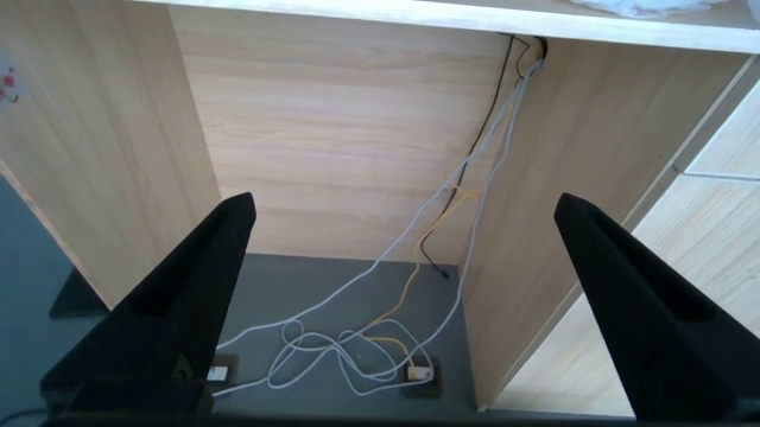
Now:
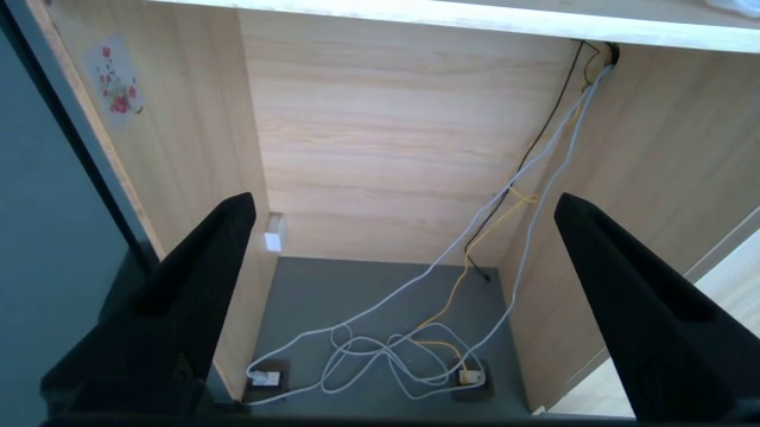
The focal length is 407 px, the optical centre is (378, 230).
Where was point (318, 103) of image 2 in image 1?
[258, 99]
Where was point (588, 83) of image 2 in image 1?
[520, 78]
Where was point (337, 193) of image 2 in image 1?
[288, 189]
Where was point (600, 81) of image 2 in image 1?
[530, 75]
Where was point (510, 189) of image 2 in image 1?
[453, 184]
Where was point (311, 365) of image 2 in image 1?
[260, 360]
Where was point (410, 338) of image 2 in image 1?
[361, 334]
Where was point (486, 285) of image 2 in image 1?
[444, 282]
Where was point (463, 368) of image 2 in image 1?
[410, 364]
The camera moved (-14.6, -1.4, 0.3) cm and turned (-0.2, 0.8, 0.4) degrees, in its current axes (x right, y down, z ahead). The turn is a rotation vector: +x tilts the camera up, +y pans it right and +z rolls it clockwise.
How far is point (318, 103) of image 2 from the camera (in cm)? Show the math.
In image 1: (258, 99)
Lens distortion: small
Corrected for the turn = (258, 99) rotated by (0.2, -0.8, -0.4) degrees = (251, 98)
Parallax in x = 251 - 318 = -67 px
Pixels from centre = 251 - 378 = -127 px
Depth = (focal length * move right - pixels from centre * move ahead) / parallax = (407 * (-14.6) - (-127) * 0.3) / (-67) = (-5942.2 - (-38.1)) / (-67) = -5904.1 / (-67) = 88.1 cm
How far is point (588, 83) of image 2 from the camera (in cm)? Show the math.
In image 1: (520, 78)
Lens distortion: small
Corrected for the turn = (520, 78) rotated by (0.2, -0.8, -0.4) degrees = (513, 76)
Parallax in x = 513 - 588 = -75 px
Pixels from centre = 513 - 378 = 135 px
Depth = (focal length * move right - pixels from centre * move ahead) / parallax = (407 * (-14.6) - 135 * 0.3) / (-75) = (-5942.2 - 40.5) / (-75) = -5982.7 / (-75) = 79.8 cm
